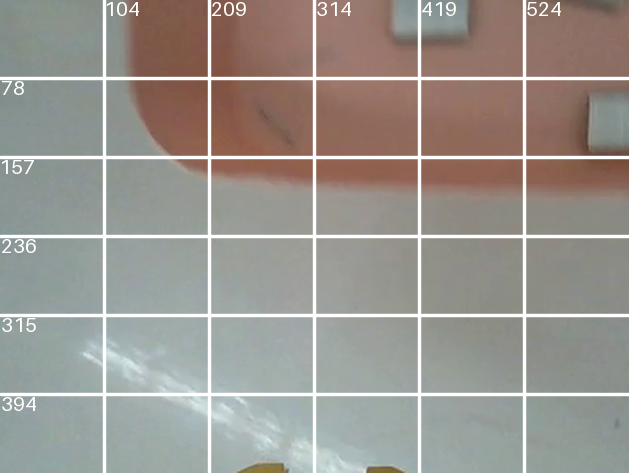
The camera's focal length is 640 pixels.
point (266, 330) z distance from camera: 16.5 cm.
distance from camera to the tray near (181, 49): 13.8 cm.
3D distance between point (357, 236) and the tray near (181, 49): 6.0 cm.
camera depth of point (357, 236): 15.9 cm.
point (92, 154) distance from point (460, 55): 9.9 cm.
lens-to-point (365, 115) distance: 15.5 cm.
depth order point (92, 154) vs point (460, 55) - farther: Point (92, 154).
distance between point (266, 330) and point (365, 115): 6.0 cm.
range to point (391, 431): 16.0 cm.
